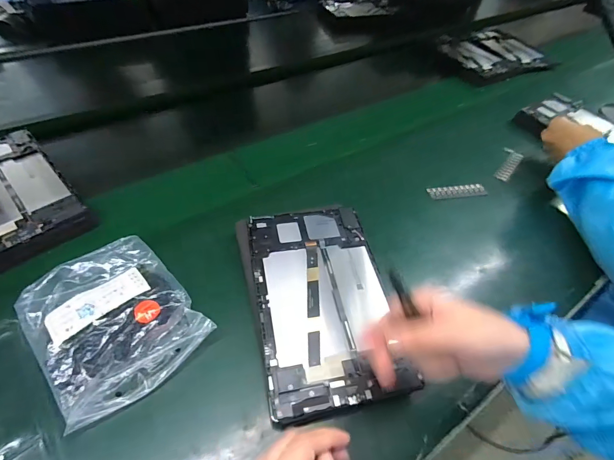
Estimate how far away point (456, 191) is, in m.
0.532
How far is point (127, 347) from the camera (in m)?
0.334
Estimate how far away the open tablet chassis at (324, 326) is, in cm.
37.4
